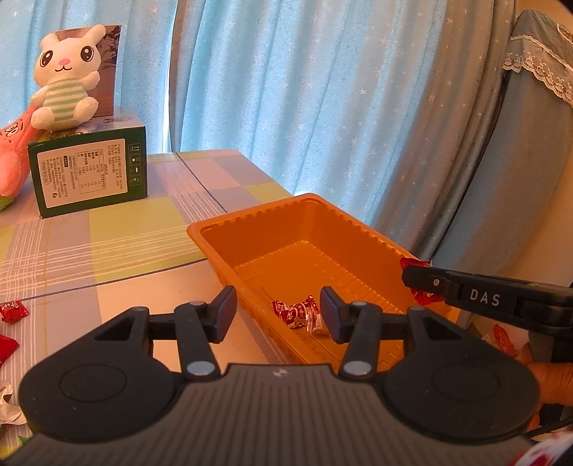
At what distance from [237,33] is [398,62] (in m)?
0.52

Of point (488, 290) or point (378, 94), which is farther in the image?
point (378, 94)

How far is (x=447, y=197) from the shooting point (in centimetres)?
103.7

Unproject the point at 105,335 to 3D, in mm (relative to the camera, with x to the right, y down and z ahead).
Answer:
(-57, 36, 69)

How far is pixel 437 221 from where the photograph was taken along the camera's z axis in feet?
3.59

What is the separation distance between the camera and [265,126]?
745 millimetres

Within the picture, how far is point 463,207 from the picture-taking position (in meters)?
0.97

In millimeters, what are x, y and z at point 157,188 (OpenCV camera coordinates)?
(-224, -70, 454)

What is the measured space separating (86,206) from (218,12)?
587 mm

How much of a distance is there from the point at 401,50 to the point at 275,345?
0.91 m

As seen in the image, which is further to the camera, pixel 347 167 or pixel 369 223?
pixel 369 223

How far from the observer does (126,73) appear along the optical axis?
1.611ft

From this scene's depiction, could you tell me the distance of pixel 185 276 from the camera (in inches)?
11.78

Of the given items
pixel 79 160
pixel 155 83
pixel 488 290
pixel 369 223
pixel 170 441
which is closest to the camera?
pixel 170 441

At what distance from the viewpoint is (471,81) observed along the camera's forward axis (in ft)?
2.44

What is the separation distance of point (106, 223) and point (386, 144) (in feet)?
2.77

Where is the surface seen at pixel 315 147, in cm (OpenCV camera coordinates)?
(11.7, -25.7, 84.2)

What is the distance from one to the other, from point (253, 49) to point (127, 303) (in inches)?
25.70

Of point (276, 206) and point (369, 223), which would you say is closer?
point (276, 206)

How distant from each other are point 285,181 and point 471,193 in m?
0.81

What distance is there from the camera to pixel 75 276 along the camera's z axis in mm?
248

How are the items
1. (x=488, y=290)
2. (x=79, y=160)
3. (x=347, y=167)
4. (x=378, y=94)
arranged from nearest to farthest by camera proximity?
1. (x=488, y=290)
2. (x=79, y=160)
3. (x=378, y=94)
4. (x=347, y=167)

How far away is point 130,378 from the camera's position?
0.05 m
